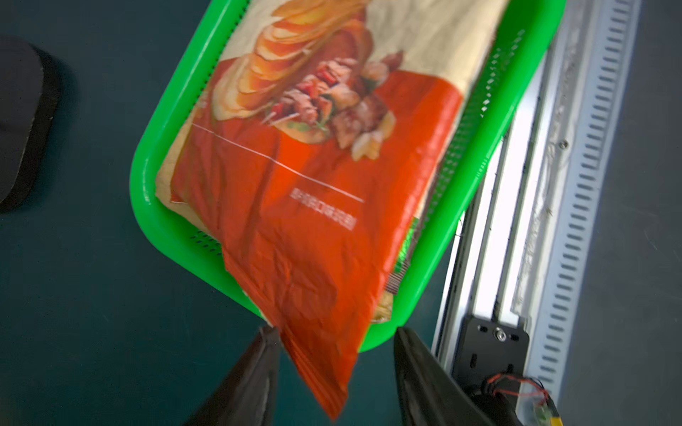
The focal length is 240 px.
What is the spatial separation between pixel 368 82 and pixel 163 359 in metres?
0.37

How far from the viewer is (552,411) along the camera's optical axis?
0.645 ft

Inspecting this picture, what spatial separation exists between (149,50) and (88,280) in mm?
283

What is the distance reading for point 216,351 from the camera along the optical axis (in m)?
0.29

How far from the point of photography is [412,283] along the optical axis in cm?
18.5

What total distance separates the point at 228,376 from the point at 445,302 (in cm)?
27.3

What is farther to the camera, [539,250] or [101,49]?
[101,49]

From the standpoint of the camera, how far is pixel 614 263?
27.3cm

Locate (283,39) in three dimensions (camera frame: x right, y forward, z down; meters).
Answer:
(-0.039, 0.175, -0.115)

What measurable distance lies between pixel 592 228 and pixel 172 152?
0.44 m

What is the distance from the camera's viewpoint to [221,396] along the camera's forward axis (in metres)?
0.07

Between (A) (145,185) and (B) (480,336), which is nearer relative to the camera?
(A) (145,185)

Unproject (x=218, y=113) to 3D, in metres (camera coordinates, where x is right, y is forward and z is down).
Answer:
(-0.087, 0.174, -0.064)

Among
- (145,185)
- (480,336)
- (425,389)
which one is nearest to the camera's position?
(425,389)

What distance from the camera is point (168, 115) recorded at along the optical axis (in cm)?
20.6

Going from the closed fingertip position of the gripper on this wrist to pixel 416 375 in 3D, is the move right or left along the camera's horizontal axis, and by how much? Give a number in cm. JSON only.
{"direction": "right", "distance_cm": 2.4}

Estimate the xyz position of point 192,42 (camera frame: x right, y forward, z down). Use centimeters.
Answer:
(-12.6, 20.7, -13.3)

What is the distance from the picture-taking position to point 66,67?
12.11 inches

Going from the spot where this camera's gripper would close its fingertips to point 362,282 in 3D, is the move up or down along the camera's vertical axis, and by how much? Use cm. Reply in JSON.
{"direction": "up", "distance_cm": 1.9}

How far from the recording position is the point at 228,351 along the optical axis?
29.1cm

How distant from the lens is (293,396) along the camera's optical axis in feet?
0.94

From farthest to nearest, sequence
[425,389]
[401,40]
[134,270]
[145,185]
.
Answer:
1. [134,270]
2. [145,185]
3. [401,40]
4. [425,389]

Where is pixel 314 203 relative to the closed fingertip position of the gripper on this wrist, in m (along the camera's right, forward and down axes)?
(-0.012, 0.027, -0.052)

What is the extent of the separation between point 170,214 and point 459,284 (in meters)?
0.31

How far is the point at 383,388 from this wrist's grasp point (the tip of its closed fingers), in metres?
0.25

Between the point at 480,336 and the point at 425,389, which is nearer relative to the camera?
the point at 425,389

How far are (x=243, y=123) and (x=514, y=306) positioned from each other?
32.0 cm
